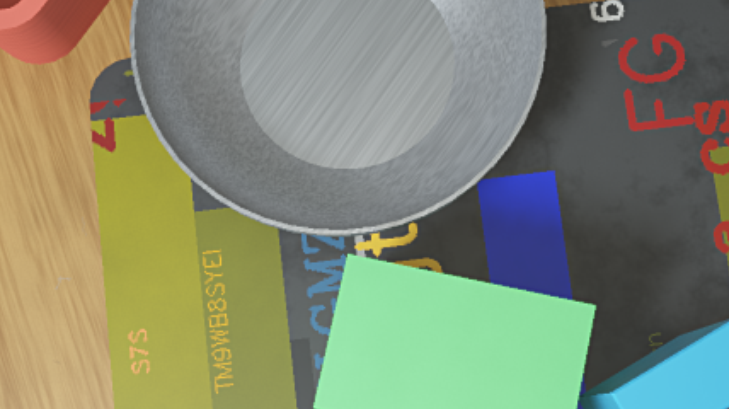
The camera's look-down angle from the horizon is 79°.
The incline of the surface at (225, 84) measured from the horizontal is 29°.
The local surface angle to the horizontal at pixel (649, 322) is 0°.
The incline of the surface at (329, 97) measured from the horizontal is 0°.
